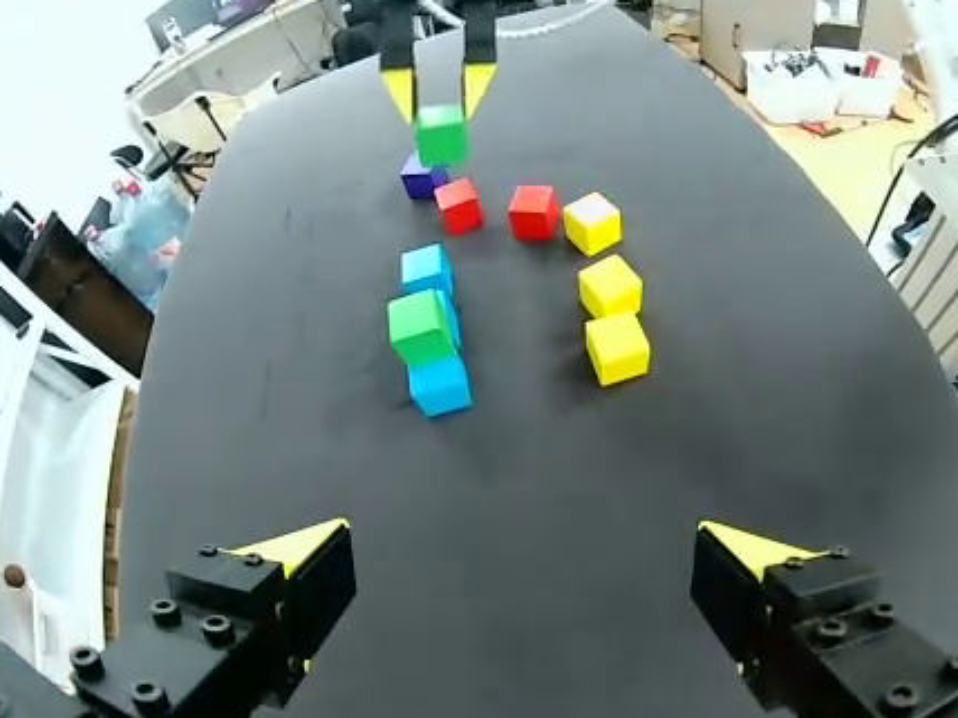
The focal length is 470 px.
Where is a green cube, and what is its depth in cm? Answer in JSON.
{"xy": [421, 336], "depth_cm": 26.0}
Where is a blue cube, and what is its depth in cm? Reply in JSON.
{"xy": [442, 381], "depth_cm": 27.4}
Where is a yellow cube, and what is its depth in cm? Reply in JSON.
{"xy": [616, 341], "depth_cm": 26.8}
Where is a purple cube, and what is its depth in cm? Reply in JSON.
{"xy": [417, 177], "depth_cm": 39.0}
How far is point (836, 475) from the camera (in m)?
0.230
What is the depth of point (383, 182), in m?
0.441
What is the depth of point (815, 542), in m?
0.213
